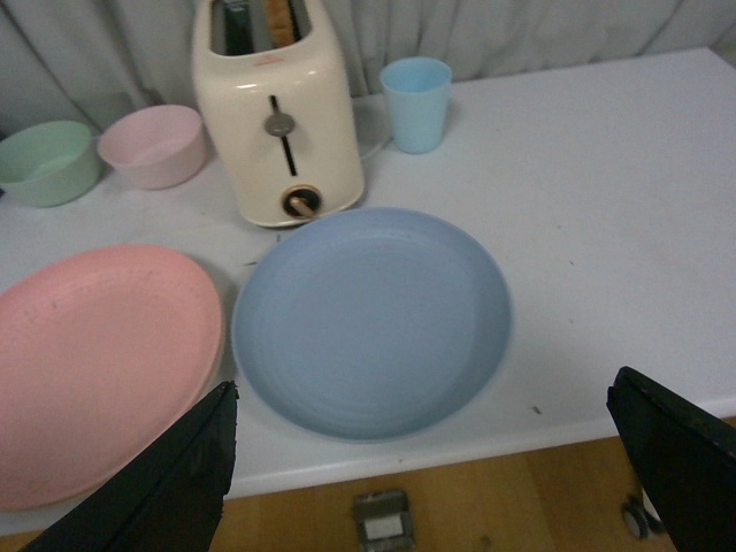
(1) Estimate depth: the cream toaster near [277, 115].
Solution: 14.2 inches.
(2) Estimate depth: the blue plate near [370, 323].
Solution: 15.2 inches.
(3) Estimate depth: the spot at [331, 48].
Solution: 14.6 inches.
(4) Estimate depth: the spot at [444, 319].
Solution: 15.0 inches.
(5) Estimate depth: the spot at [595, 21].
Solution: 22.0 inches.
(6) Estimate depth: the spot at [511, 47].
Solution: 22.5 inches.
